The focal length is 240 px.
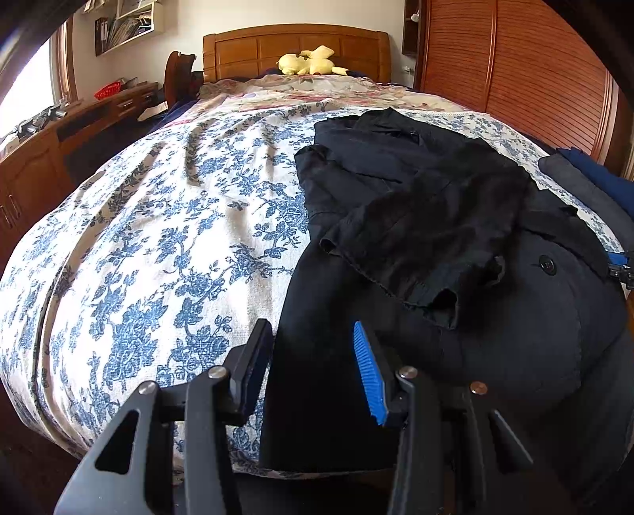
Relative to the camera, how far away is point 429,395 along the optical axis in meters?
0.06

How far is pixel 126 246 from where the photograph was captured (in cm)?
19.1

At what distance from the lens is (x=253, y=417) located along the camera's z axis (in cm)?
9.8

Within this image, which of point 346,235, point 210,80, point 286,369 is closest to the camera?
point 286,369

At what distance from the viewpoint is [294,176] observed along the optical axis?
0.971 ft

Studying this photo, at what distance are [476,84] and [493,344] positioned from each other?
57.09 inches

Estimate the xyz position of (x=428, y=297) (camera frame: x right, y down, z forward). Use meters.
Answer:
(0.063, 0.019, 0.125)

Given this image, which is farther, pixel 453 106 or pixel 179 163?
pixel 453 106

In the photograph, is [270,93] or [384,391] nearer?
[384,391]

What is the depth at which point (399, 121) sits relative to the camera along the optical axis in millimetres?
499

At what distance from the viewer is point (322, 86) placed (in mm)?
1172

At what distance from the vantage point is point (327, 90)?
3.596 ft

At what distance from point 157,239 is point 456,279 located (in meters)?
0.25

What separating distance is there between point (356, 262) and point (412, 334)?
53mm

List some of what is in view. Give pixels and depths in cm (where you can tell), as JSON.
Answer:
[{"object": "blue-flowered white cover", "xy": [159, 246], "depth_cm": 19.2}, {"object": "wooden desk", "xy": [60, 135]}, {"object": "yellow plush toy", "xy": [309, 61], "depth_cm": 124.2}, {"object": "large black coat", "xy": [456, 277], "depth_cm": 12.0}, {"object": "slatted wardrobe", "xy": [535, 71]}]

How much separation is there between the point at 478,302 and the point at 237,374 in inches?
5.83

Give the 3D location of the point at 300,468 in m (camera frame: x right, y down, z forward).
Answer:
(-0.007, 0.090, 0.078)

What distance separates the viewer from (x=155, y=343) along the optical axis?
0.378 feet
